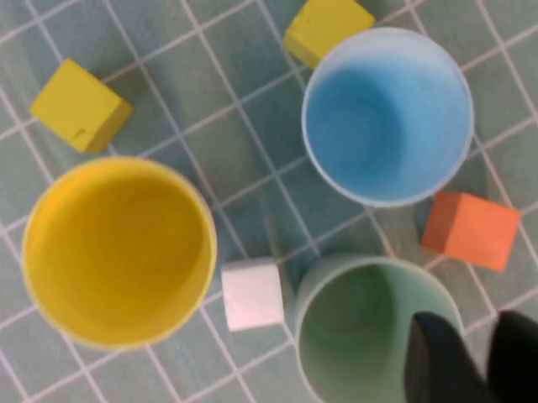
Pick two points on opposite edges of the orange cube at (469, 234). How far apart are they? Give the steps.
True size: about 3.7 cm
Edge pixels: (461, 260), (481, 198)
Size in the image = sqrt((481 - 461)^2 + (260 - 198)^2) = 65 px
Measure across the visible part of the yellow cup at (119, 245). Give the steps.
True size: about 8.2 cm
Edge pixels: (119, 157), (119, 347)
Size in the image = 347 - 157 = 190 px
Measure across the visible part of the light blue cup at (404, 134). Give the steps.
True size: about 8.2 cm
Edge pixels: (326, 56), (449, 178)
Size in the image = sqrt((449 - 326)^2 + (178 - 56)^2) = 173 px
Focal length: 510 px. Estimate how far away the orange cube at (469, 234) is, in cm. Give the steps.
Depth = focal length * true size / size in the image = 510 * 3.7 / 65 = 29.0 cm
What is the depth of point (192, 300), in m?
0.227
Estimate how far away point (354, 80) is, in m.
0.288
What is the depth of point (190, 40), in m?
0.314
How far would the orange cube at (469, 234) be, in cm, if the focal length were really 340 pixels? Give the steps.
Depth = focal length * true size / size in the image = 340 * 3.7 / 65 = 19.4 cm
